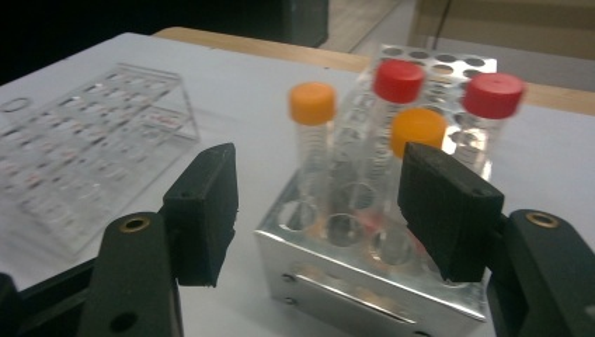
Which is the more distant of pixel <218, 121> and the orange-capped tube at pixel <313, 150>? pixel <218, 121>
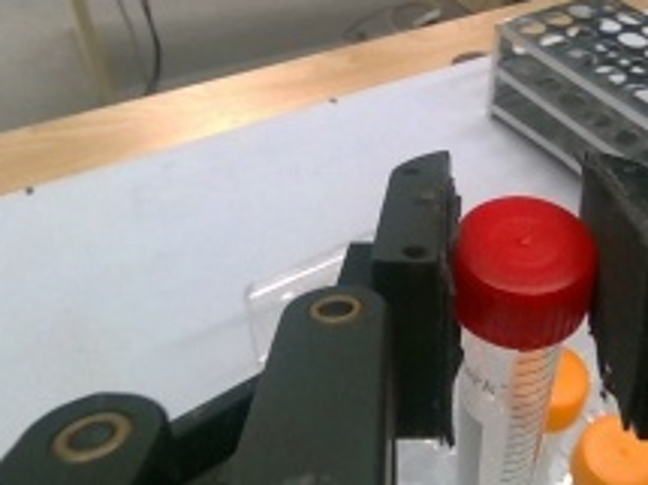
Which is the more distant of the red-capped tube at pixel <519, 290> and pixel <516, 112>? pixel <516, 112>
